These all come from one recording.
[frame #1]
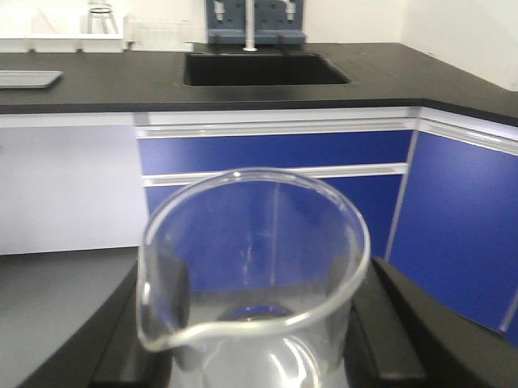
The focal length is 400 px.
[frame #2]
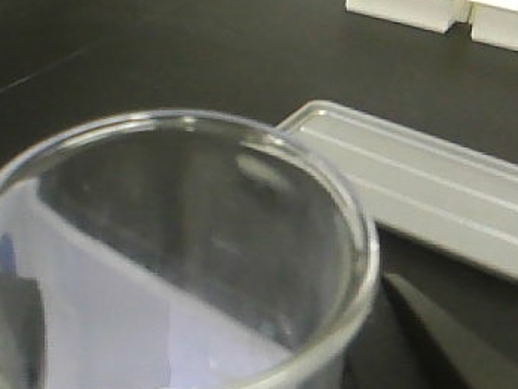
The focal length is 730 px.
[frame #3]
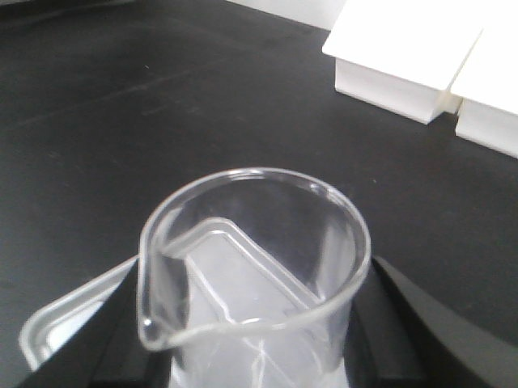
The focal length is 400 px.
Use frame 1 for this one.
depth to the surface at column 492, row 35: 1.2 metres
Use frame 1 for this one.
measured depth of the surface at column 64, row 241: 1.6 metres
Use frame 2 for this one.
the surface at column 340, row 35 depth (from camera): 0.9 metres
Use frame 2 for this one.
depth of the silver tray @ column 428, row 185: 0.6 metres
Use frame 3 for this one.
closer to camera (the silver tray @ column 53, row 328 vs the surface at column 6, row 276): the silver tray @ column 53, row 328
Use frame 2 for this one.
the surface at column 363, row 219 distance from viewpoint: 0.1 metres
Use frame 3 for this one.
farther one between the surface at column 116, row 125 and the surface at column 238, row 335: the surface at column 116, row 125
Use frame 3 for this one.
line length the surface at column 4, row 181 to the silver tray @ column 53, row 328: 0.2 metres
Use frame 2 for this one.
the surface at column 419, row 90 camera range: 0.8 metres
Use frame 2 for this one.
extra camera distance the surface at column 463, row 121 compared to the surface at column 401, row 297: 0.6 metres
